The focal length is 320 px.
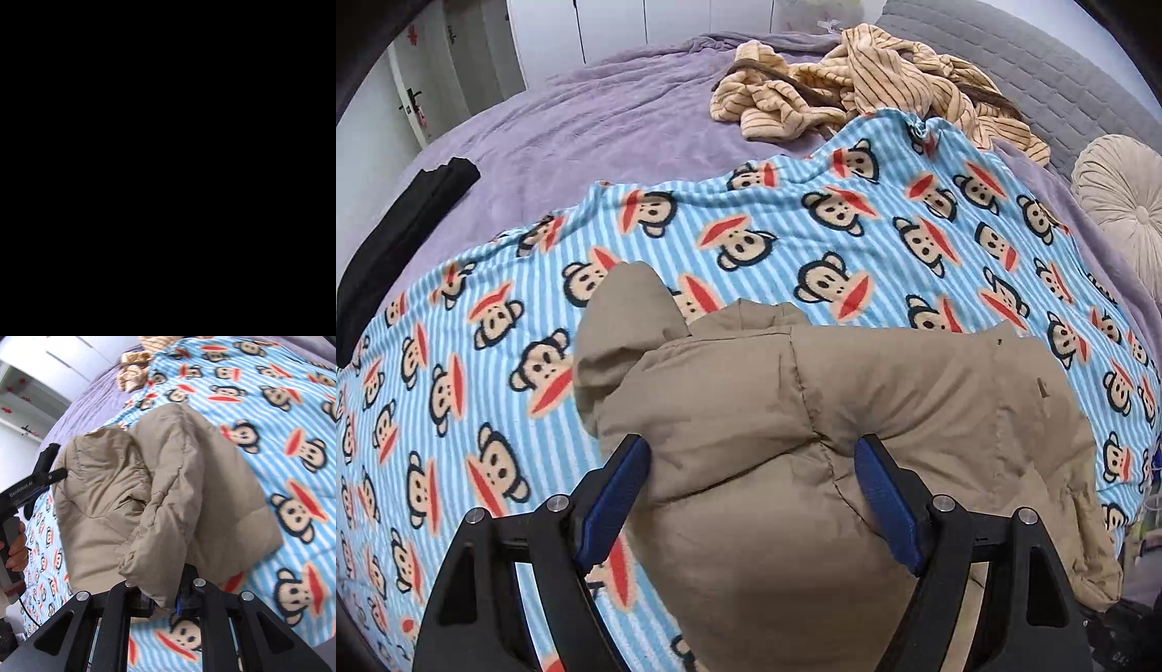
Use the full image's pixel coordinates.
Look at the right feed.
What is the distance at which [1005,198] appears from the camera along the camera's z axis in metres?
0.32

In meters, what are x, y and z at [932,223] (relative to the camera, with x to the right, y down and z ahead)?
(0.226, -0.160, 0.326)

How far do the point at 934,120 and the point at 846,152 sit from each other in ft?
0.53

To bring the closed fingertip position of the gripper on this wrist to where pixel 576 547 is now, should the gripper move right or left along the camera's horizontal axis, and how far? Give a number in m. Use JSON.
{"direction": "left", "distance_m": 0.044}

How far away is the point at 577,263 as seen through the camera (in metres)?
0.30

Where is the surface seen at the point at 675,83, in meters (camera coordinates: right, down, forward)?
(-0.193, -0.682, 0.575)

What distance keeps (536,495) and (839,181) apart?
0.46 m

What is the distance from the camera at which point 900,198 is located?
0.35 metres

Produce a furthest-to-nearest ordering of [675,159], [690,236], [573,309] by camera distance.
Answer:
[675,159], [690,236], [573,309]

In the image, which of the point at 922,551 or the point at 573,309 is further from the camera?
the point at 573,309

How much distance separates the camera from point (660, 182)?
0.38 metres

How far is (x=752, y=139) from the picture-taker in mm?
423

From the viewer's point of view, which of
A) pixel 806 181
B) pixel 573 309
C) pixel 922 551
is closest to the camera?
pixel 922 551

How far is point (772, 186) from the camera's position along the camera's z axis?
36.2cm

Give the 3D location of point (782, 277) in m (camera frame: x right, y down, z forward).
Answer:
(0.031, -0.074, 0.309)

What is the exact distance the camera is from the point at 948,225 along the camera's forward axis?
1.058ft

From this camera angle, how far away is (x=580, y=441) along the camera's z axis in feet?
0.71

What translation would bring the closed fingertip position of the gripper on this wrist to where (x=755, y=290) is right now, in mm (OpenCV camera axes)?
(3, -95, 172)

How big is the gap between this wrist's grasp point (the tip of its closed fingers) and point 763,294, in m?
0.19

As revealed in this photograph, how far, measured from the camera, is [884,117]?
0.32 meters

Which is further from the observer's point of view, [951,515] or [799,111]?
[799,111]

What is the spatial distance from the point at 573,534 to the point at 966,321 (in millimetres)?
364

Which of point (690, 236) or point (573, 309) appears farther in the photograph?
point (690, 236)

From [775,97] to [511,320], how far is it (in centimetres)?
50.1

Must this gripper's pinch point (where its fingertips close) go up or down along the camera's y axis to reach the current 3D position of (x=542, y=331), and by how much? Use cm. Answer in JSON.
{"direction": "up", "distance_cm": 5.5}

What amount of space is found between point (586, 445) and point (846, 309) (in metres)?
0.26

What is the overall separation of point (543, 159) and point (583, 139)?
86 mm
